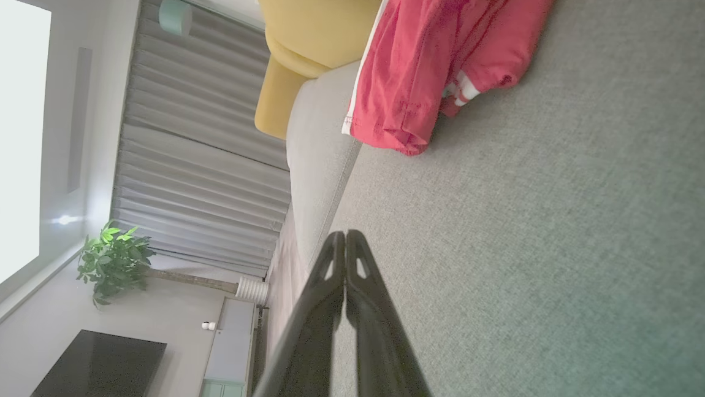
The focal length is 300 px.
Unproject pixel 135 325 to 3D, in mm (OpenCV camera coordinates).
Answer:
(-2105, 1231, 2753)

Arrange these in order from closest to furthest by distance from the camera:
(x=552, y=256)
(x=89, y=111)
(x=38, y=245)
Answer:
1. (x=552, y=256)
2. (x=38, y=245)
3. (x=89, y=111)

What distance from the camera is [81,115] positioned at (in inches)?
117.77

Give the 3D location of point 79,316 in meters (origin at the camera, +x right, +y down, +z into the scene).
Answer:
(-2.540, 1.090, 2.587)

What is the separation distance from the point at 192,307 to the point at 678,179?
152.46 inches

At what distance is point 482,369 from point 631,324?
0.070 metres

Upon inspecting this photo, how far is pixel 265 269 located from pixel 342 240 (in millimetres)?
4638

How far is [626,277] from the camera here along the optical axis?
11.1 cm

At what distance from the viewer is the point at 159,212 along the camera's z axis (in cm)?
372.4

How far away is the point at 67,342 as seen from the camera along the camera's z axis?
7.615ft

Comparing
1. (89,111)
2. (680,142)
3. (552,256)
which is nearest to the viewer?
(680,142)

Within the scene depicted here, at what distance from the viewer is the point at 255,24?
3.309m

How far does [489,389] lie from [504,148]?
5.08 inches

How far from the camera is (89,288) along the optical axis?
2921 mm

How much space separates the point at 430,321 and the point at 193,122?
4.005 meters

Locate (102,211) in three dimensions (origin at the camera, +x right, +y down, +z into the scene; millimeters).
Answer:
(-2960, 156, 3420)

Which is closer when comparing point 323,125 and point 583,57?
point 583,57

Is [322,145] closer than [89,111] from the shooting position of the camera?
Yes

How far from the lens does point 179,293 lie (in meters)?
3.357

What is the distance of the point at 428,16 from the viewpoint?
0.179 m

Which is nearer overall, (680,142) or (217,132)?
(680,142)

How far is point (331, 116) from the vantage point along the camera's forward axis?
0.839 metres

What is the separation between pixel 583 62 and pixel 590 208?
0.242 ft
